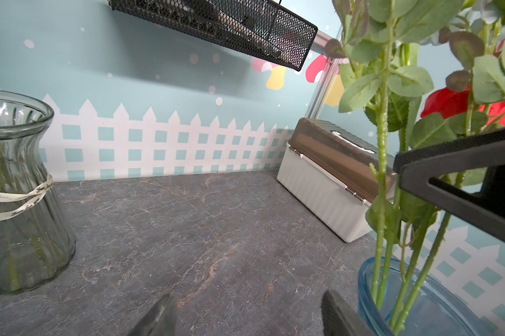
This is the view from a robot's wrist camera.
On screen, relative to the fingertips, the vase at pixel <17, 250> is higher.
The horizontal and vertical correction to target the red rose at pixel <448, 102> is 7.7 inches to the right and 2.4 inches up.
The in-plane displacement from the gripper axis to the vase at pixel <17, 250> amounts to 10.5 inches to the left and 3.4 inches down.
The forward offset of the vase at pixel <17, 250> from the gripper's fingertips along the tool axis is 4.9 inches.
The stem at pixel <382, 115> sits 6.4 inches from the camera.
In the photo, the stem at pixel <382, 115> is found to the right of the gripper.
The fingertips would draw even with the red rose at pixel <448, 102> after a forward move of 6.2 inches.
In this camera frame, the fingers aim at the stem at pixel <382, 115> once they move up.
